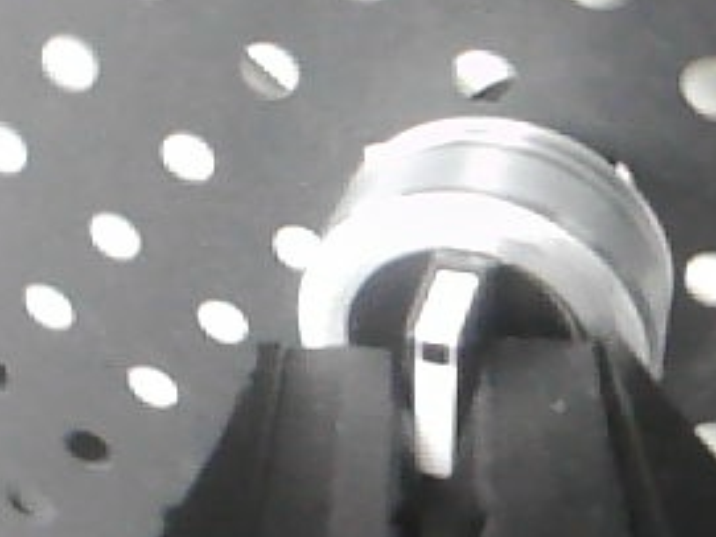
Which lies at a shorter distance from the camera: the surface at (437, 19) or the surface at (3, 522)?
=> the surface at (437, 19)
Which lies at a shorter distance from the camera: the surface at (645, 347) or the surface at (38, 17)?
=> the surface at (645, 347)
Which lies at a shorter distance from the camera: the surface at (709, 175) or the surface at (540, 432)?
=> the surface at (540, 432)
How far from the surface at (709, 175) is the surface at (645, 347)?
=> 32 mm
The surface at (151, 115) is how far from the surface at (38, 17)?
=> 17 mm
How much distance separates the camera from the surface at (151, 115)?
=> 159 mm
How long would a straight line from the surface at (540, 432) to the surface at (437, 19) be?
=> 59 mm
